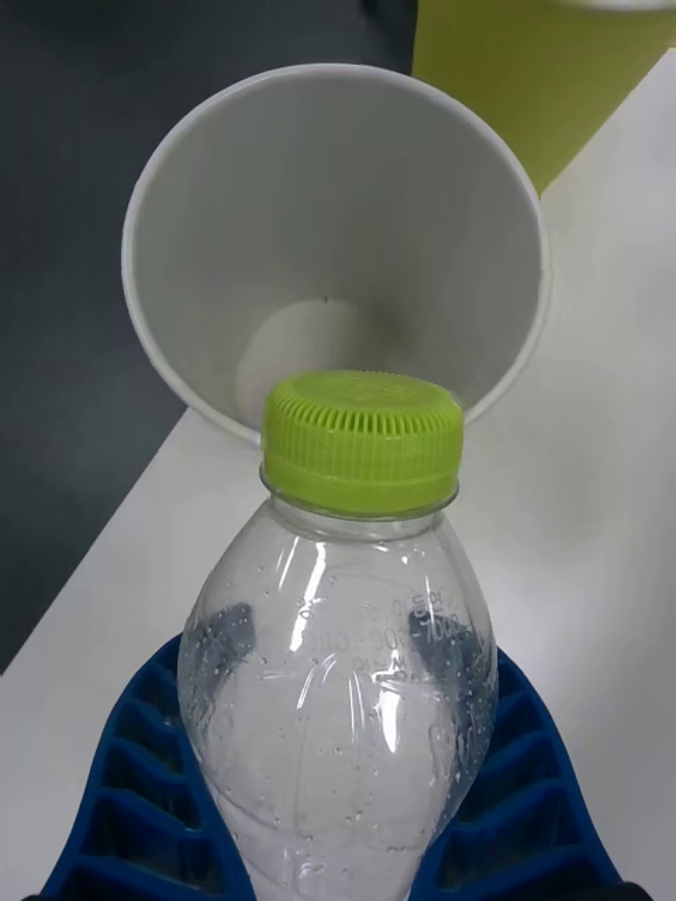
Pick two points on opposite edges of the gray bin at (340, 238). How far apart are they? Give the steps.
Physical size ≈ 20.5 cm
Edges: (121, 274), (542, 226)
Size in the image = √((542 − 121)² + (274 − 226)²) = 424 px
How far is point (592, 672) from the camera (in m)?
0.463
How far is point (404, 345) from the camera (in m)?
0.490
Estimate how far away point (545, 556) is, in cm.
47.7
